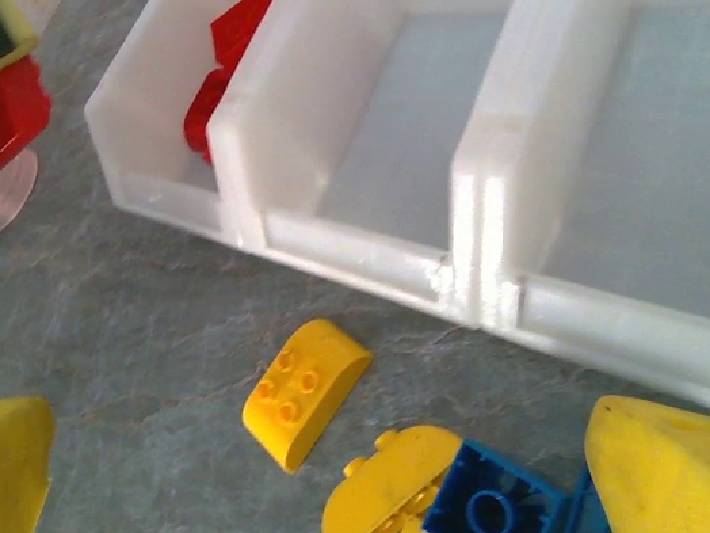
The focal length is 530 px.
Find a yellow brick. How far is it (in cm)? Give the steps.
Position in the image: (304, 391)
Edge pixels: (263, 446), (342, 331)
Size in pixels = sqrt((342 - 263)**2 + (446 - 331)**2) = 140 px
Physical size ~ 6.1 cm
Distance = focal length * physical size / size in pixels = 530 * 6.1 / 140 = 23.1 cm
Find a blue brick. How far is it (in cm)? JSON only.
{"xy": [497, 513], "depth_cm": 16.3}
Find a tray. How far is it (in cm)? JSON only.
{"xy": [343, 248], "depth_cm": 22.4}
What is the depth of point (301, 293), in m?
0.276
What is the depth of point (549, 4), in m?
0.177
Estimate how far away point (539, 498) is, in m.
0.159
